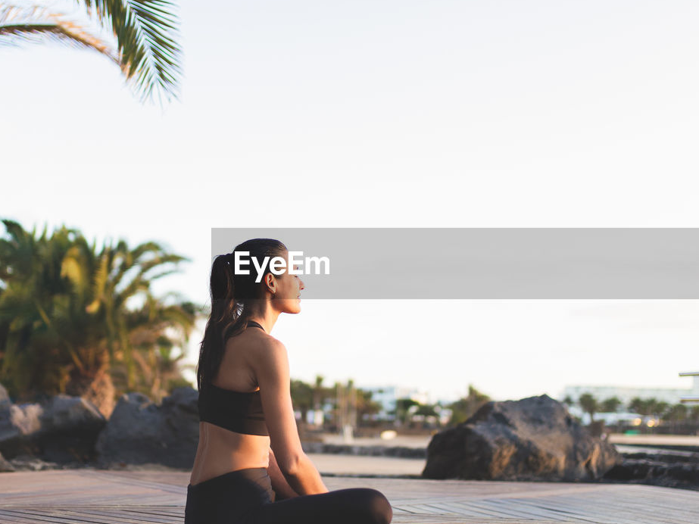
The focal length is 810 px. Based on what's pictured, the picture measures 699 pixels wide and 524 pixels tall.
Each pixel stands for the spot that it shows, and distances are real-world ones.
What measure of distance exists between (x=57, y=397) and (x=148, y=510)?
796cm

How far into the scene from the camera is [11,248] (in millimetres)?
19151

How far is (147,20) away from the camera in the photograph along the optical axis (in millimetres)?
8774

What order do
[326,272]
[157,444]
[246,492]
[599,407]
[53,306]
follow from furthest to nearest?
[599,407] → [53,306] → [157,444] → [326,272] → [246,492]

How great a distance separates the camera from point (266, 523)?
3.01m

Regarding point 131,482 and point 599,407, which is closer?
point 131,482

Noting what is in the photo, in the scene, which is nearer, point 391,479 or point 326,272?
point 326,272

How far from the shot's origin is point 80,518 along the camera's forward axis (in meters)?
4.72

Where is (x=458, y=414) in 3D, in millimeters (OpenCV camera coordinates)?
(8614, 12058, 63689)

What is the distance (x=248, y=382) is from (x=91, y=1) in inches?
261

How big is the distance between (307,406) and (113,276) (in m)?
55.3

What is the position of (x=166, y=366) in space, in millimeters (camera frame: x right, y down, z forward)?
(-6925, 3938, 30573)

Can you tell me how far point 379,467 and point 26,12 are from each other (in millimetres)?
9685

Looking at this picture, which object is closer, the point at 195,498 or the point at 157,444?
the point at 195,498

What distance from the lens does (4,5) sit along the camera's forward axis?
8600 mm

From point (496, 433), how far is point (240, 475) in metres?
7.44

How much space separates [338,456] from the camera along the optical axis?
19.9 m

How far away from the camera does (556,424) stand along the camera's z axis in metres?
10.4

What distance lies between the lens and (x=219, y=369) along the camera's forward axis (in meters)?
3.05

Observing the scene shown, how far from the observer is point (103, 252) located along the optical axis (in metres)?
18.4

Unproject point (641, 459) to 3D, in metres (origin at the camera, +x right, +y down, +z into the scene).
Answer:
(4.07, 2.75, 11.23)

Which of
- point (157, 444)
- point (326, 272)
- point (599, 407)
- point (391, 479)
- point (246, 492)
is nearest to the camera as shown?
point (246, 492)

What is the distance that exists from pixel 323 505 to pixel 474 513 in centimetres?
281
